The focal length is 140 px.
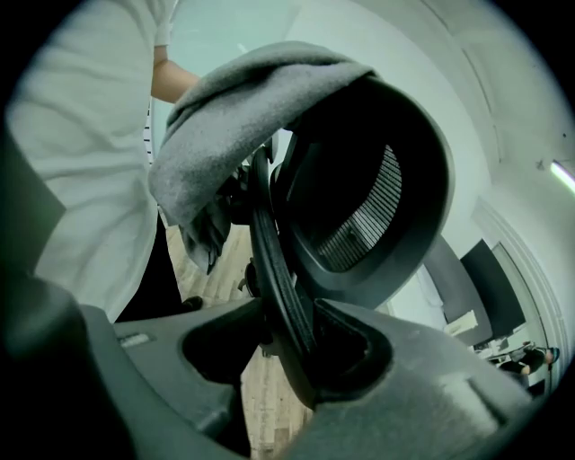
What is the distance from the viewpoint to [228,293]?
106.9 centimetres

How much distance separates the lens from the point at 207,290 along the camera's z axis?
101.6 centimetres
